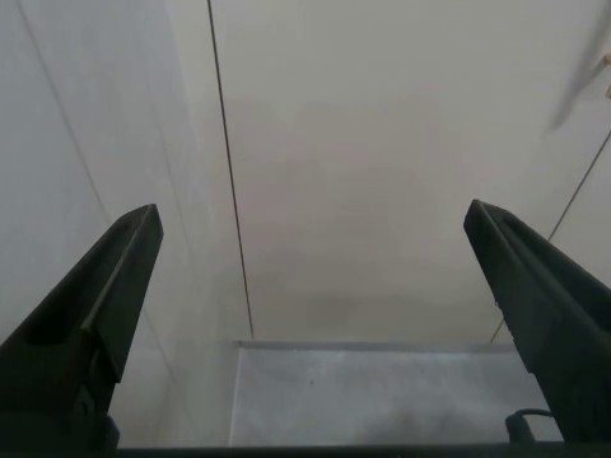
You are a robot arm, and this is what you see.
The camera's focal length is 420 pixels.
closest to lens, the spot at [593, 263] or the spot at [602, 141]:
the spot at [602, 141]
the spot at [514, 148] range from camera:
43.9 centimetres
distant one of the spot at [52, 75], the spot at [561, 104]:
the spot at [561, 104]
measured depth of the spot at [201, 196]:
42.9 centimetres
